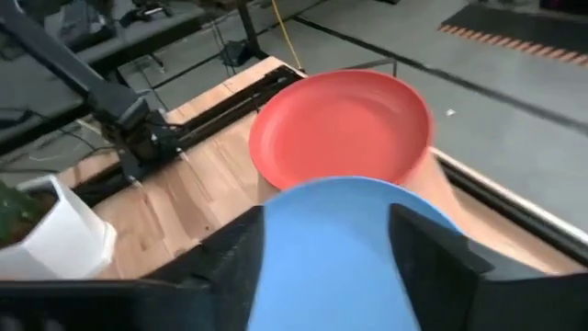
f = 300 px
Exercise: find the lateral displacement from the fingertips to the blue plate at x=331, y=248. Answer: Roughly 15 mm right for the blue plate at x=331, y=248.
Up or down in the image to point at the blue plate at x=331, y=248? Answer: Down, in the image.
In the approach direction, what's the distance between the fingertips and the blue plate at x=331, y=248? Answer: 111 mm or so.
